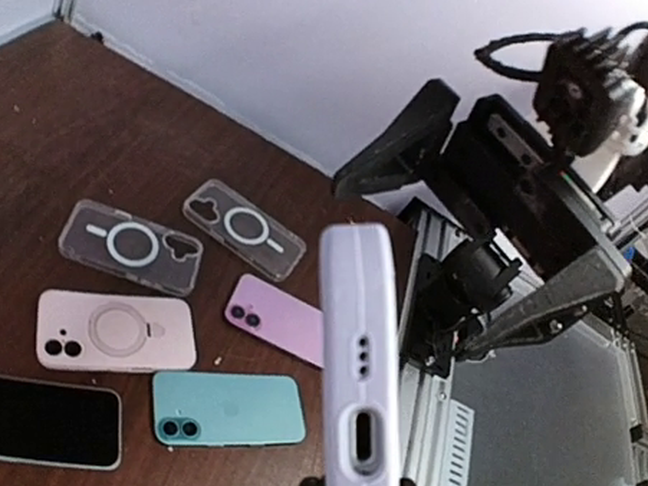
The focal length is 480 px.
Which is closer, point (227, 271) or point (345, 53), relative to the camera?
point (227, 271)

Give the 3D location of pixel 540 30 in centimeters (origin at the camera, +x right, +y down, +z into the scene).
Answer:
(28.8, -28.7, 56.3)

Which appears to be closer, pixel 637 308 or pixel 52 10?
pixel 52 10

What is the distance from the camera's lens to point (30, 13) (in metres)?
0.64

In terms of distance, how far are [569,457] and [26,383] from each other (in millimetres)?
680

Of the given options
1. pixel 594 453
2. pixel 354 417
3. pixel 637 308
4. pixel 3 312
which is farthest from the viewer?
pixel 637 308

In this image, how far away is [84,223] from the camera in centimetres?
47.3

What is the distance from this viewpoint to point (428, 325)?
61.7 cm

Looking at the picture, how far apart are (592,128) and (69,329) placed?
1.389ft

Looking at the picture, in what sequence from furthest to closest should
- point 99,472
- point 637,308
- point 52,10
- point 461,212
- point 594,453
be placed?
point 637,308, point 52,10, point 594,453, point 99,472, point 461,212

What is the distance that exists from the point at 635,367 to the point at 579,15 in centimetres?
71.0

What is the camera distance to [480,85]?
2.093ft

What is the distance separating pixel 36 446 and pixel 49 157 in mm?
337

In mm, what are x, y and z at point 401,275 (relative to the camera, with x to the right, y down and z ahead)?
(109, 45, 671)

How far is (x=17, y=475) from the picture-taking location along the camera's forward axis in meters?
0.30

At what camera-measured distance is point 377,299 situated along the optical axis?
0.08m

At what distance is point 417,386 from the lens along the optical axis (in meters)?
0.55

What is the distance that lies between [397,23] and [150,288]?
469 millimetres

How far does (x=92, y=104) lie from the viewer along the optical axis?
23.40 inches

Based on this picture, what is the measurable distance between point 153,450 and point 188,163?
0.37m

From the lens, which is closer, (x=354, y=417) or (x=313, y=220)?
(x=354, y=417)

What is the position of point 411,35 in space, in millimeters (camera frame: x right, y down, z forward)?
(119, -289, 623)

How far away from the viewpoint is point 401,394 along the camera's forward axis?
53.7 cm
